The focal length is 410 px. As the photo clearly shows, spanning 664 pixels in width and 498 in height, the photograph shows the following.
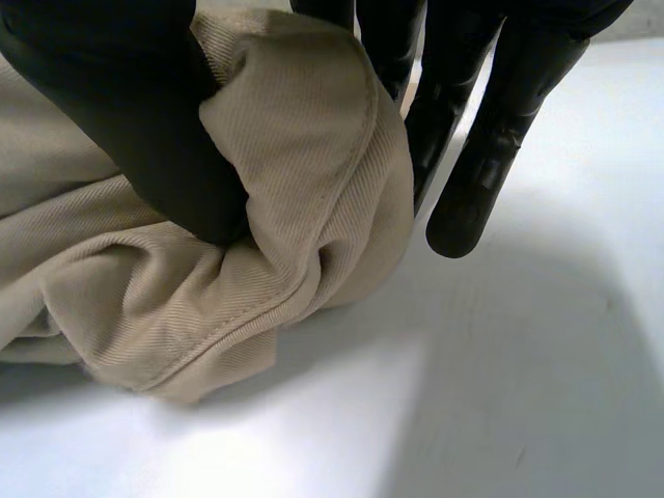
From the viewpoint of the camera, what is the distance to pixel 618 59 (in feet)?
1.363

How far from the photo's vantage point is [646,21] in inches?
19.70

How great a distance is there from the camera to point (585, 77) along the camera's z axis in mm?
365
